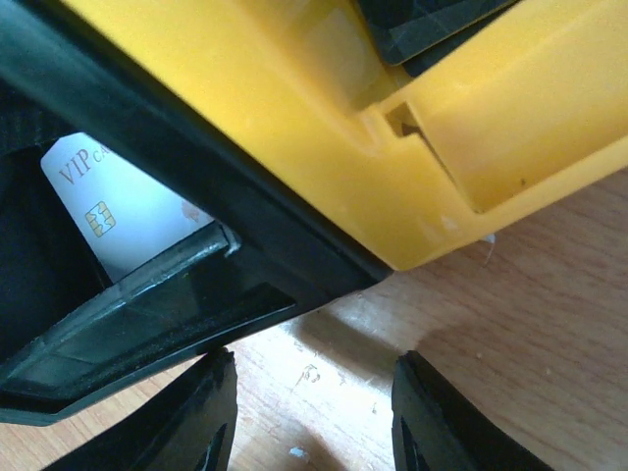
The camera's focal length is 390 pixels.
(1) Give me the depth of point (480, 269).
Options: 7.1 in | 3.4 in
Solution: 3.4 in
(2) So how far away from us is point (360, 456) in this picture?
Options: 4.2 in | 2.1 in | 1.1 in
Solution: 4.2 in
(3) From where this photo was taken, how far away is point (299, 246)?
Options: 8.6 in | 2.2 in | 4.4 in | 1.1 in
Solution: 2.2 in
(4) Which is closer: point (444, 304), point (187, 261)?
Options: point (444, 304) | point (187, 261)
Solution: point (187, 261)
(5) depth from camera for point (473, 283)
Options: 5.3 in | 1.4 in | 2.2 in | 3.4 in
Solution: 3.4 in
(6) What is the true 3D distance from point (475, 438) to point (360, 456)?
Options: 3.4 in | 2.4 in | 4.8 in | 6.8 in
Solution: 2.4 in
